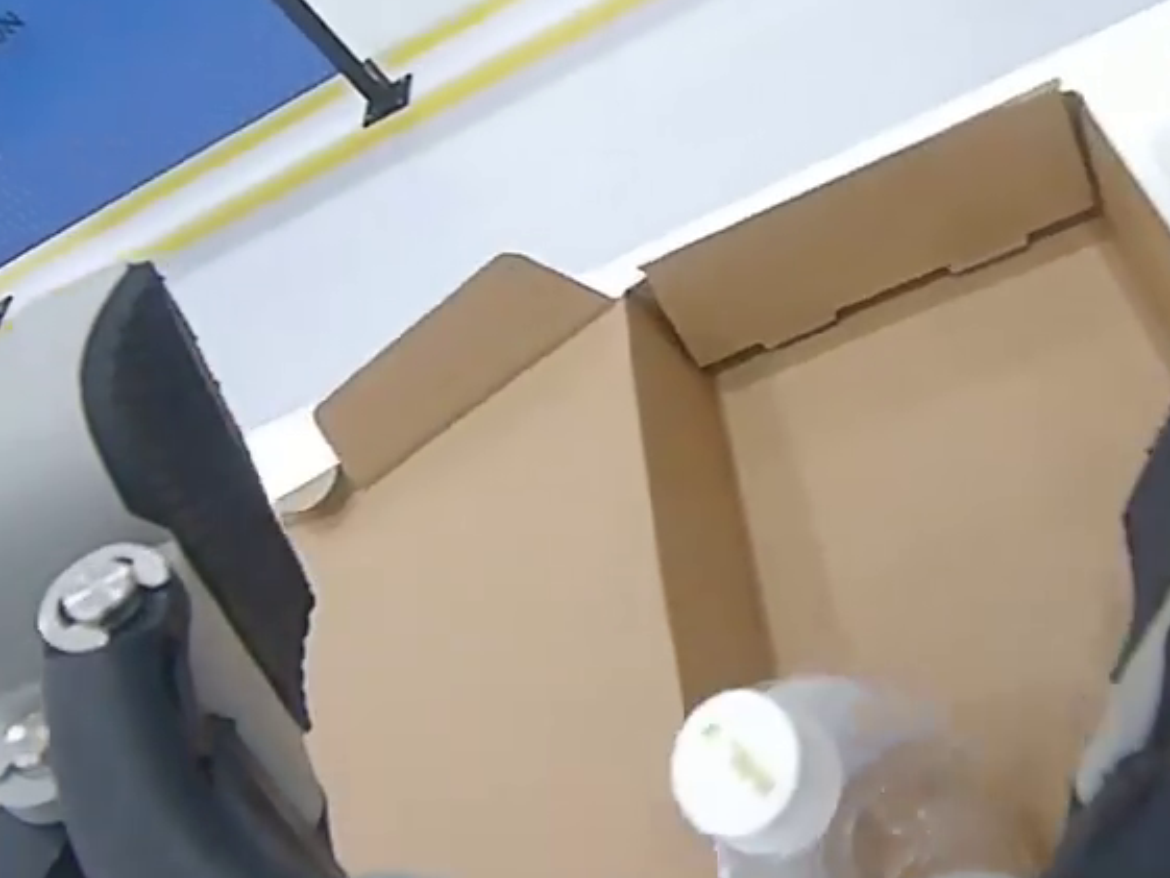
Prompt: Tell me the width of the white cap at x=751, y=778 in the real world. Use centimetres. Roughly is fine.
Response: 4cm.

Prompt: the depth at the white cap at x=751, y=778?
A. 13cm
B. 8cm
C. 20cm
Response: C

